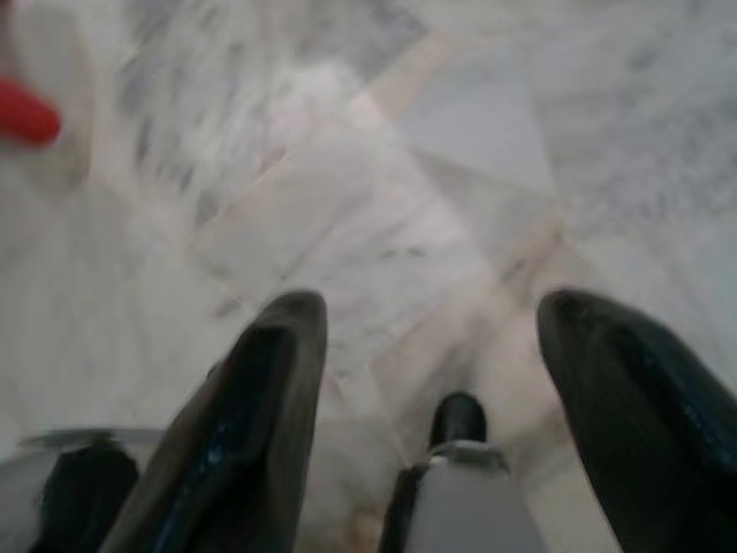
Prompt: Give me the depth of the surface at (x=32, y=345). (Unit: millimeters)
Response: 835 mm

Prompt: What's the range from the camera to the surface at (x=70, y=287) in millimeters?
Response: 830 mm

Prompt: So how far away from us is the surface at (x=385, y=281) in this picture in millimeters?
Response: 673 mm

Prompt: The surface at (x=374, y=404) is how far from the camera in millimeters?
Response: 657 mm

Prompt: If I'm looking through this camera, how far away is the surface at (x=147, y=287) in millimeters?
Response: 790 mm

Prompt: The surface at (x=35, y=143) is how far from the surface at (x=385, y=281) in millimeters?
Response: 704 mm

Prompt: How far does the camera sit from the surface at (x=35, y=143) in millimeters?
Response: 854 mm

